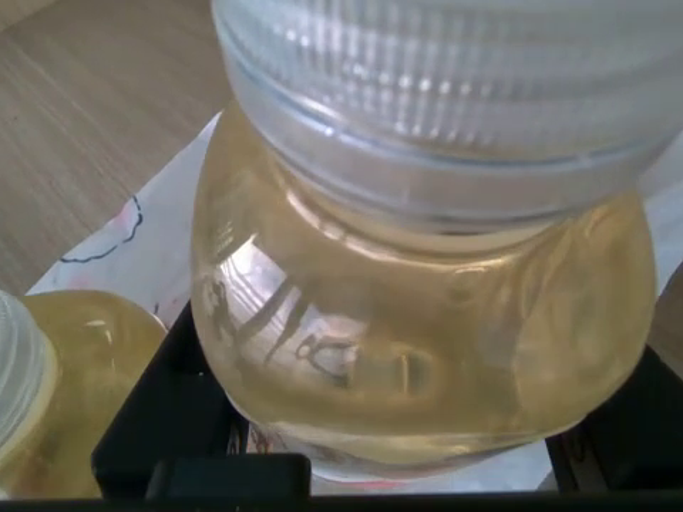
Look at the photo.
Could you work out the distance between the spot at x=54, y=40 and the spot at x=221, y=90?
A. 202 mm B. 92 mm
A. 202 mm
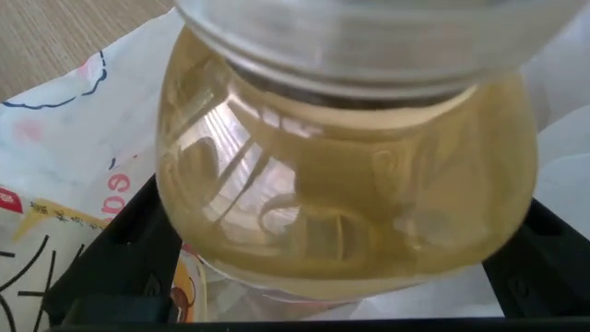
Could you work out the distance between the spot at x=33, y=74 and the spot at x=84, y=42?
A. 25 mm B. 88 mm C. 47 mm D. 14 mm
C. 47 mm
